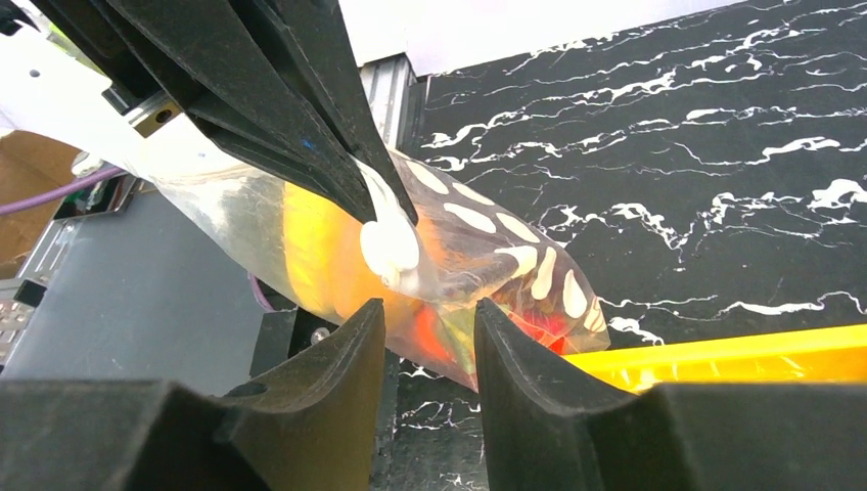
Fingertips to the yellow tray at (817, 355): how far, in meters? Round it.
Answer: 0.24
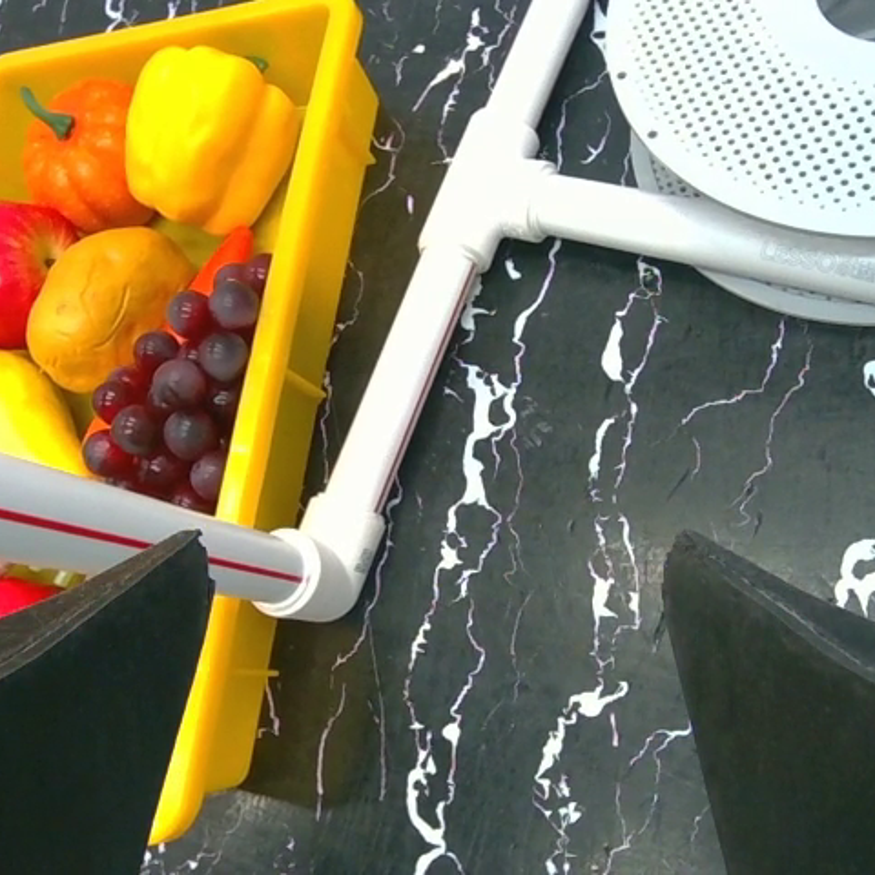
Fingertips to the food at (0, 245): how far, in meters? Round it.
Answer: 0.34
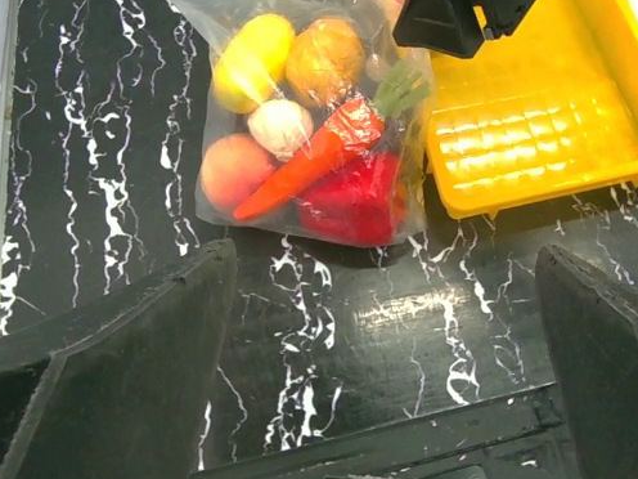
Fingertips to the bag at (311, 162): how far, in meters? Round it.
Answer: 0.31
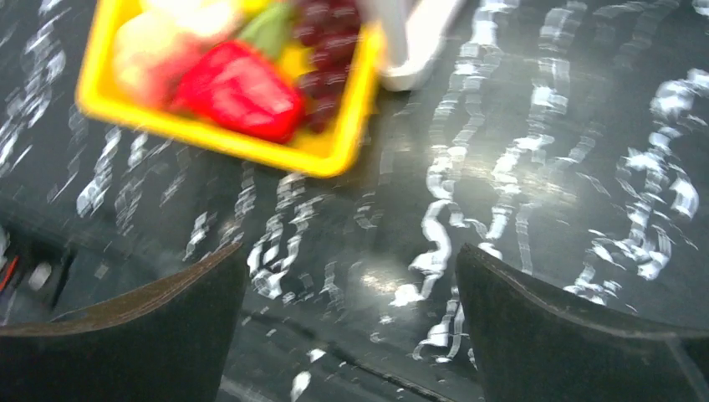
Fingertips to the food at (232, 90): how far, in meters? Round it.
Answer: 0.19
